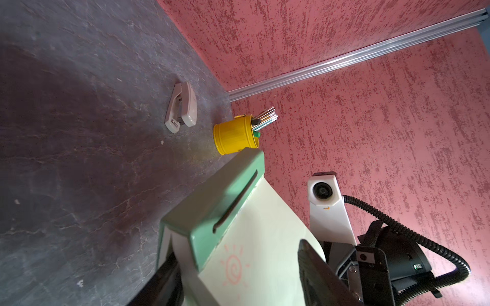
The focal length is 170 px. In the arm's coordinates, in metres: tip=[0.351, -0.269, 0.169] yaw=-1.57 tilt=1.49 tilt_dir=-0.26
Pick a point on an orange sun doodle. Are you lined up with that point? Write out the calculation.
Orange sun doodle: pixel (233, 270)
Spot straight below the gripper: (239, 249)
Offset right in the image ≈ -0.002 m
Offset up in the image ≈ -0.010 m
Image right, in the arm's axes = (cos(yaw), sin(yaw)) = (cos(-1.57), sin(-1.57)) = (0.001, -1.000)
Image up, in the arm's axes = (-sin(yaw), cos(yaw)) = (1.000, 0.001)
Move = offset right * image right + offset up * image up = -0.002 * (0.001, -1.000) + (-0.010) * (1.000, 0.001) = (-0.010, 0.002) m
Goal = tip + move = (0.351, -0.269) + (-0.010, 0.002) = (0.341, -0.267) m
Length of the move = sqrt((-0.010)^2 + 0.002^2) = 0.010 m
Lined up (within 0.02 m)? 0.010 < 0.02, so yes
